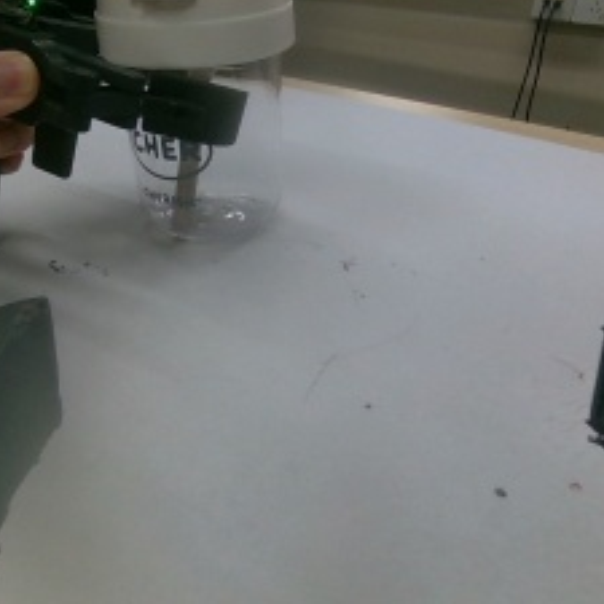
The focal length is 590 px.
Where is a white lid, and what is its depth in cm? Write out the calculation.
Location: (205, 17)
Edge pixels: (98, 21), (291, 7)
Size in pixels = sqrt((291 - 98)^2 + (21 - 7)^2) = 194 px
Actual size ≈ 7.5 cm
Depth = focal length * actual size / size in pixels = 590 * 7.5 / 194 = 22.8 cm
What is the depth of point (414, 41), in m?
1.473
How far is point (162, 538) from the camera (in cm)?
15.1
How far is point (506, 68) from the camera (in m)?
1.386
